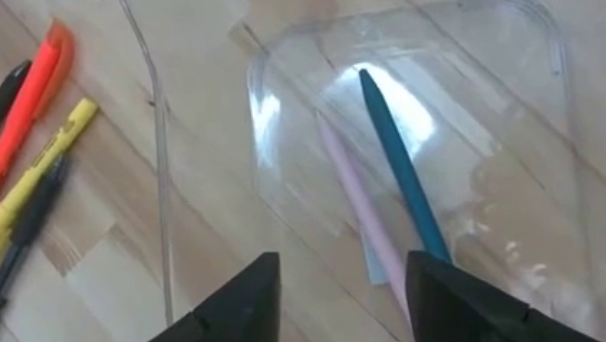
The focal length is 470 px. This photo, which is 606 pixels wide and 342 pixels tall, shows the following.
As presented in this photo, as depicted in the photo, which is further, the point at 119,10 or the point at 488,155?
the point at 119,10

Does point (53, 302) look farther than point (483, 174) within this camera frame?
Yes

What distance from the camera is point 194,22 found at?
0.815 ft

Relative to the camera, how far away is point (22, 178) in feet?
0.815

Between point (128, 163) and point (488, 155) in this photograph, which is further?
point (128, 163)

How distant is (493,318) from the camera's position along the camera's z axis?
0.228 ft

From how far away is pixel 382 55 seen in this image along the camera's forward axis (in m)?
0.229

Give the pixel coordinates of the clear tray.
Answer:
[527,98]

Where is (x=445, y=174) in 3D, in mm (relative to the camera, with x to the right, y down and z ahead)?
(66, 2, 218)

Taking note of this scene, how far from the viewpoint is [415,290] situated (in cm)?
9.7

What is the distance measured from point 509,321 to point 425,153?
157mm

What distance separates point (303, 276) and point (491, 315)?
0.159m

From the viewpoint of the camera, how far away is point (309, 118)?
0.762 feet

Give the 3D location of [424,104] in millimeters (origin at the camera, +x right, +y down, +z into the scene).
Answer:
(57, -32, 223)

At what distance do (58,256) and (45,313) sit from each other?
0.104 ft

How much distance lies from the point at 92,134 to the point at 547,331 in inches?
9.57

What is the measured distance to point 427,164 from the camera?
0.720 feet

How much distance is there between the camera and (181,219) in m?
0.239
